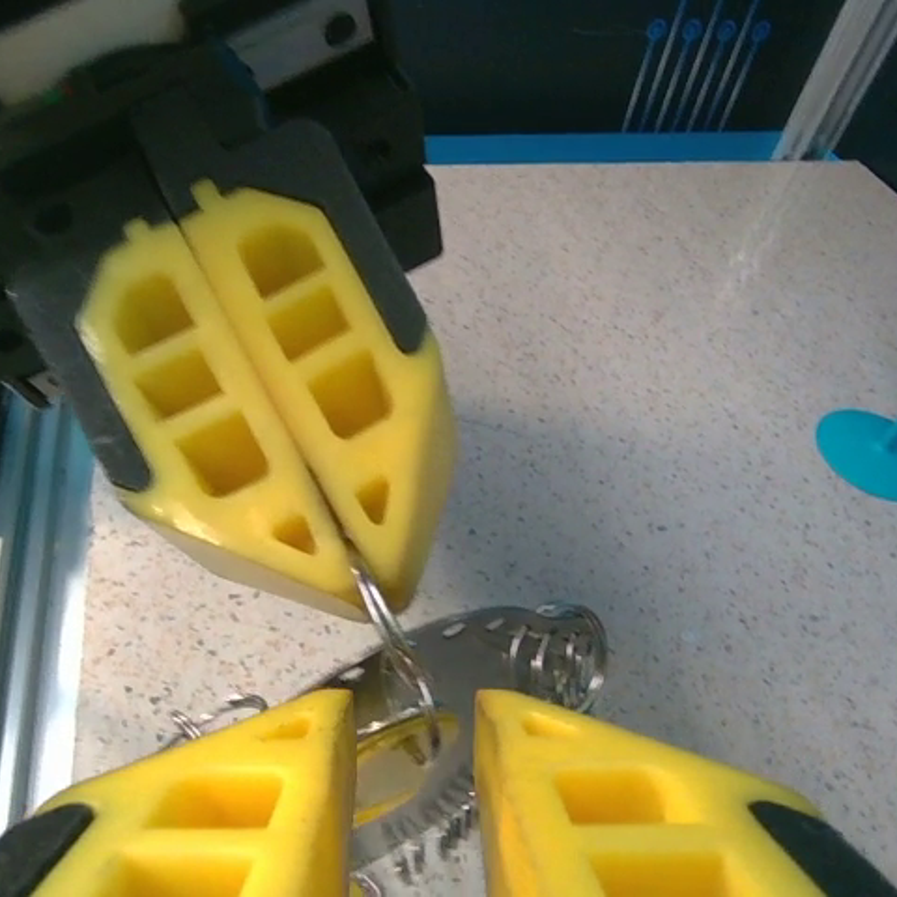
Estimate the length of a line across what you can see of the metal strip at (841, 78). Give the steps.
Physical size ≈ 5.4 cm
Edges: (816, 64), (863, 90)
Size in pixels = √((863 − 816)² + (90 − 64)²) = 54 px
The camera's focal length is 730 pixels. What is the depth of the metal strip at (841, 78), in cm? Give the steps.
Distance = focal length × physical size ÷ size in pixels = 730 × 5.4 ÷ 54 = 73.0 cm
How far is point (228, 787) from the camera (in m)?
0.072
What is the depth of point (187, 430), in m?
0.104
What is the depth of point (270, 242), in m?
0.110
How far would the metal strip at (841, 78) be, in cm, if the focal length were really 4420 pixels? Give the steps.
Distance = focal length × physical size ÷ size in pixels = 4420 × 5.4 ÷ 54 = 442.0 cm
